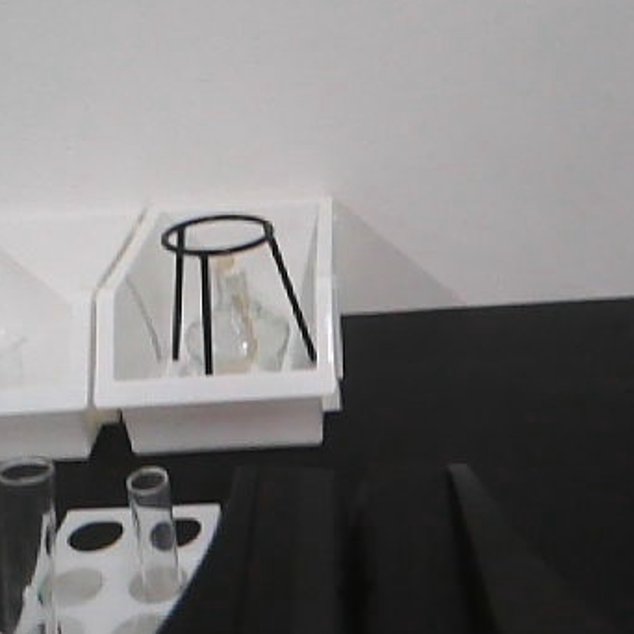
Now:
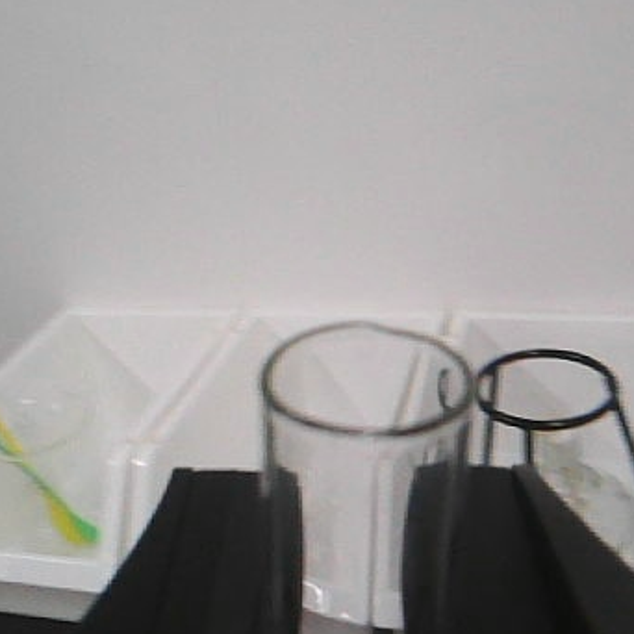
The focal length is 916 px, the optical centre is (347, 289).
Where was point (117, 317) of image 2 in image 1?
out of view
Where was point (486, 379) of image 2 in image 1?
[174, 234]
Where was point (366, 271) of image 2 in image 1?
[66, 175]
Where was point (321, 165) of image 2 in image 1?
[20, 79]
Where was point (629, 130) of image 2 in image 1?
[272, 46]
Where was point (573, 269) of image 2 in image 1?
[240, 164]
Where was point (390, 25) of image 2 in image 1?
out of view
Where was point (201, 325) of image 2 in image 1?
out of view
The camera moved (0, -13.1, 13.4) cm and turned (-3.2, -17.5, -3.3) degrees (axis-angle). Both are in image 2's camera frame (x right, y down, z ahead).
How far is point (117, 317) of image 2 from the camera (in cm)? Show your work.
In image 1: out of view, so can't triangulate
Estimated depth: about 72.0 cm
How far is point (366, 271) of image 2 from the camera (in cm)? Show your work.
In image 1: (66, 175)
Lens distortion: small
Corrected for the turn = (66, 175) rotated by (3.2, 17.5, 3.3) degrees = (361, 121)
Parallax in y = 121 - 271 = -150 px
Pixels from centre = 121 - 289 = -168 px
Depth = (focal length * move down - pixels from centre * move ahead) / parallax = (916 * (-13.1) - (-168) * 13.4) / (-150) = (-11999.6 - (-2251.2)) / (-150) = -9748.4 / (-150) = 65.0 cm
